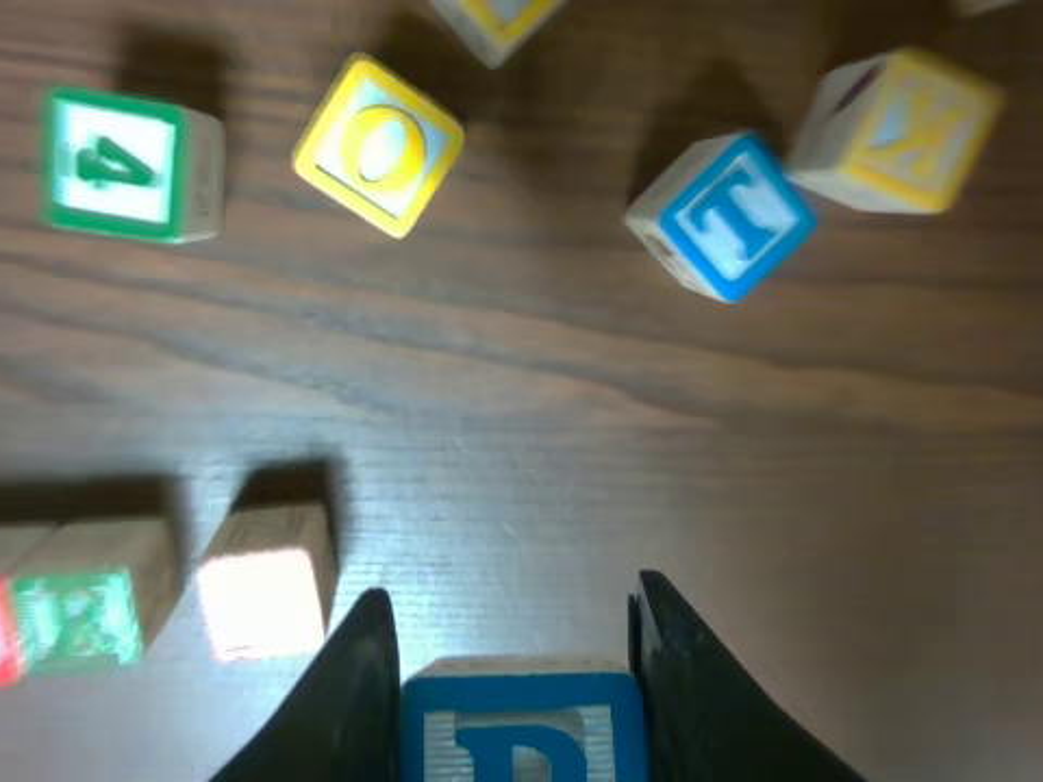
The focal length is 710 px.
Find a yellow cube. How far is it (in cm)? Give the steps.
Pixel: (902, 118)
Edges: (818, 98), (970, 168)
Apparent size = sqrt((970 - 818)^2 + (168 - 98)^2) = 167 px
Real size ≈ 4.1 cm
Depth = focal length * real size / apparent size = 710 * 4.1 / 167 = 17.4 cm
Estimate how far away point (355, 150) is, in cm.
15.9
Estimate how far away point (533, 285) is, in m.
0.201
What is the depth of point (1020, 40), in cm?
19.6
